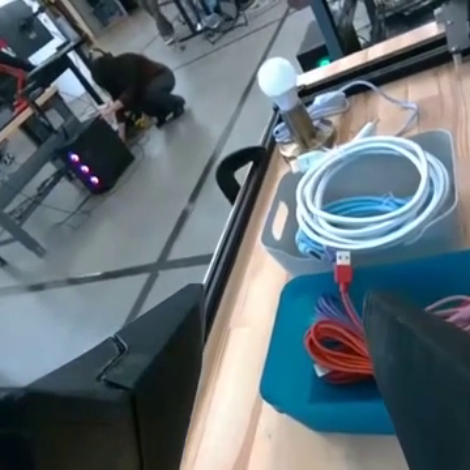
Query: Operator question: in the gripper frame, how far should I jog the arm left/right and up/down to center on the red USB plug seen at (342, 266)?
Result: 7.0 centimeters to the right and 9.7 centimeters down
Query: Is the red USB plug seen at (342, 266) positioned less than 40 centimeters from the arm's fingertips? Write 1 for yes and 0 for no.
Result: 1
